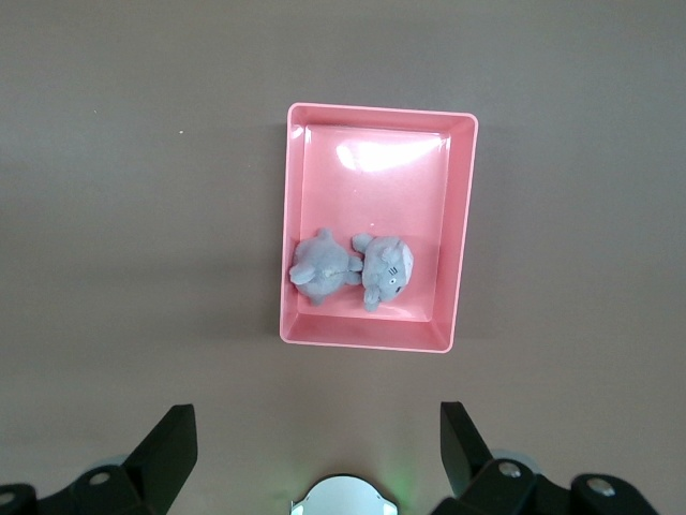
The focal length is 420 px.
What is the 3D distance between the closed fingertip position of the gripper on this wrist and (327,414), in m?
0.58

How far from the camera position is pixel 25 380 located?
2.332 ft

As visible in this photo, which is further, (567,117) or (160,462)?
(567,117)

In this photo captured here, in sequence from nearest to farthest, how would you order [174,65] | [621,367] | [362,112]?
[362,112] < [174,65] < [621,367]

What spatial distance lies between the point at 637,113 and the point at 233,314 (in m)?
0.69

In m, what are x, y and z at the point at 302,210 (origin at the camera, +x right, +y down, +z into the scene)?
(-0.066, -0.075, 0.644)

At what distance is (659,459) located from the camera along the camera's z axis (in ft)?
2.33

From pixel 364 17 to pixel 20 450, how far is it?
0.93m

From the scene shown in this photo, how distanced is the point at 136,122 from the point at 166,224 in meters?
0.16

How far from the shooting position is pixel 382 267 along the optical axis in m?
0.58

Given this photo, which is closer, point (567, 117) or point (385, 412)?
point (567, 117)

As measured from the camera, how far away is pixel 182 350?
69.3 cm

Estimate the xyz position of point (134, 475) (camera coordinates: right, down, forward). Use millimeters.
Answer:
(-58, 59, 112)

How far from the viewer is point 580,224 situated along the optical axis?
2.091 ft

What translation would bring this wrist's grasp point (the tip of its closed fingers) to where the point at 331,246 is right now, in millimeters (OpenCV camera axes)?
(-9, -79, 443)

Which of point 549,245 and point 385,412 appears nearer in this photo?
point 549,245

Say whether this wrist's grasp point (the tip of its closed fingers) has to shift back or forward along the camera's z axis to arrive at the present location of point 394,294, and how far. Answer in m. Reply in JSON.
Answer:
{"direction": "forward", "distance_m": 0.433}

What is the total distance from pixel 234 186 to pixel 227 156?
1.80 inches

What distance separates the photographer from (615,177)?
622mm

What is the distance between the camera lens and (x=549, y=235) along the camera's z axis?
0.64 meters

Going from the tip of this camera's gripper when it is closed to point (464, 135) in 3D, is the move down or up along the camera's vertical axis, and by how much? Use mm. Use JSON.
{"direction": "up", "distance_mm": 227}

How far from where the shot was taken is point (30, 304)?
683 millimetres

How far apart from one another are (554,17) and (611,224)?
1.036 feet

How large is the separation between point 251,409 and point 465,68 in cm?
64.1

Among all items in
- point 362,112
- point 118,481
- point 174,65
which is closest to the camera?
point 118,481

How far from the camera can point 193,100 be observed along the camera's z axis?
0.62 meters

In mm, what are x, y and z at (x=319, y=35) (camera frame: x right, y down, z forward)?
(-37, -322, 595)
